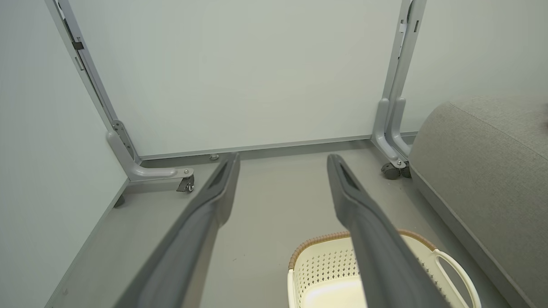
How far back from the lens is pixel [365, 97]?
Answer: 80.0 centimetres
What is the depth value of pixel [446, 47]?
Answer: 71.6 centimetres
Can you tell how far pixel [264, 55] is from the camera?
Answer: 68.1 centimetres
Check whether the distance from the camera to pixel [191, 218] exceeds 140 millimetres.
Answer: No
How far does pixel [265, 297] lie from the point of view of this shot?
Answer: 50.8 centimetres
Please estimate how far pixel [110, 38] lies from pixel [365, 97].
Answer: 84.0 centimetres
